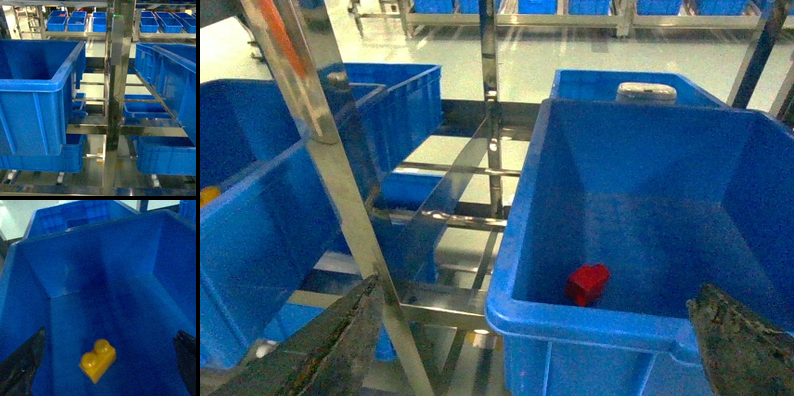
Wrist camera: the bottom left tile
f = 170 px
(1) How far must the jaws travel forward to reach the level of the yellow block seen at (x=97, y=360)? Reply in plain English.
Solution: The approach depth from the fingertips to the yellow block seen at (x=97, y=360) is about 112 millimeters.
